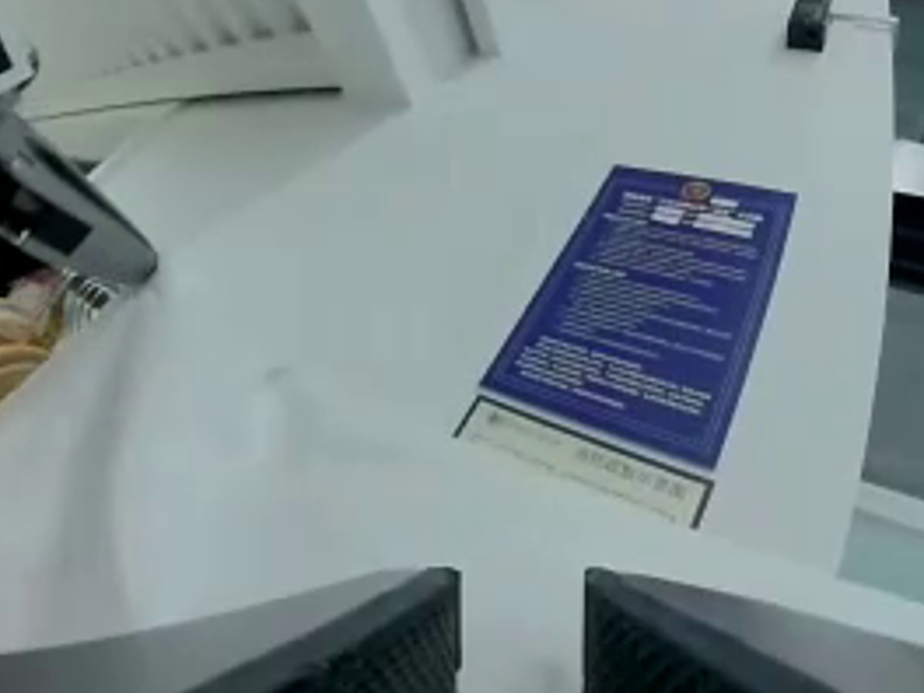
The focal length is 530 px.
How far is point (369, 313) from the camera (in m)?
0.80
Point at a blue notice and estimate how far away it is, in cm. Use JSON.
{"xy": [638, 306], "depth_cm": 67.5}
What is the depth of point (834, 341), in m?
0.58
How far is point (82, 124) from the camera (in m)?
2.49
